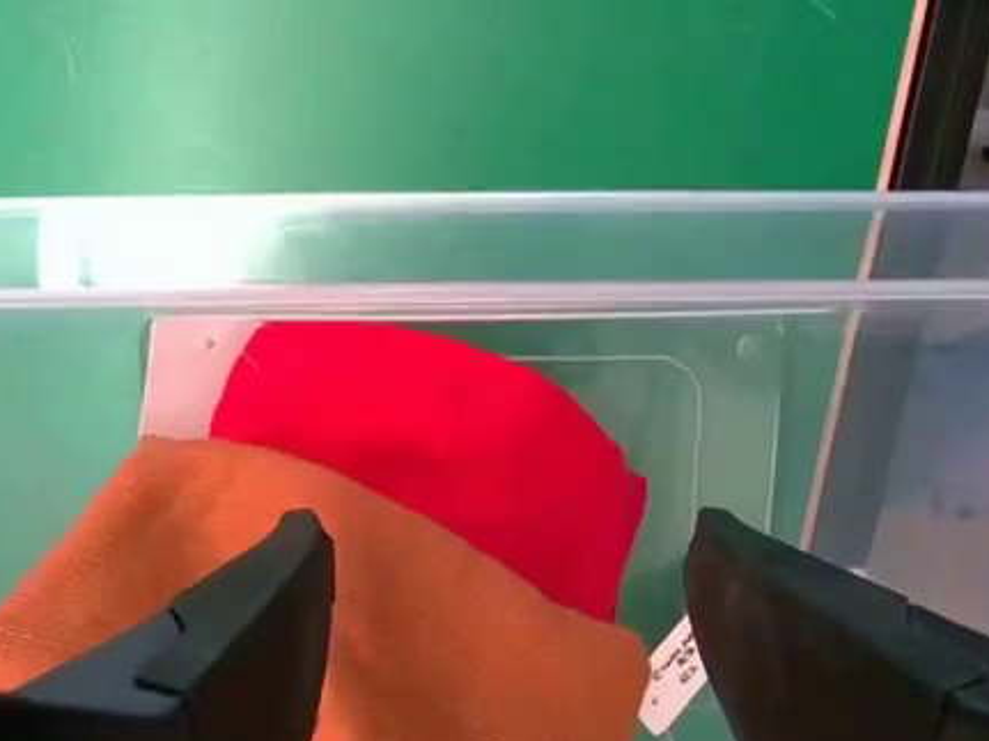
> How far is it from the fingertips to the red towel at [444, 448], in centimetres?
9.5 cm.
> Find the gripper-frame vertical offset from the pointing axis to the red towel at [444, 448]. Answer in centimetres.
2.1 cm down.
